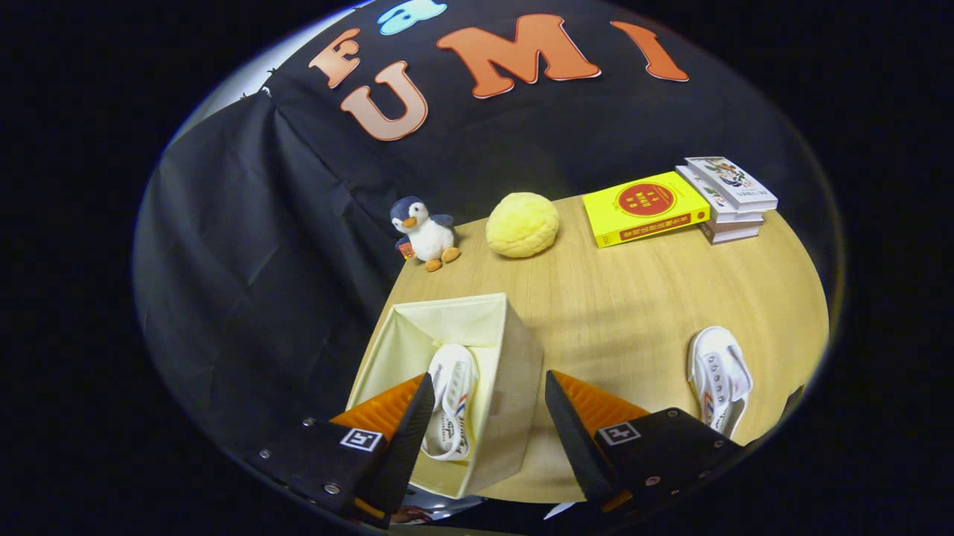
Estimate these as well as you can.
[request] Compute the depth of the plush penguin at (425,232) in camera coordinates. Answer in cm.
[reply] 56.9
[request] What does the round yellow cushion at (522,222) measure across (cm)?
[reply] 14.7
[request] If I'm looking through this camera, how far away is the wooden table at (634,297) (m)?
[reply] 0.339
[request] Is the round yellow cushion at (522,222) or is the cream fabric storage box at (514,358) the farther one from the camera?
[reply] round yellow cushion
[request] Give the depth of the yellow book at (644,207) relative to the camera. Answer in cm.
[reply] 38.4
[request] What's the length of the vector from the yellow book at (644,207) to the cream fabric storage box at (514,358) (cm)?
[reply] 40.3
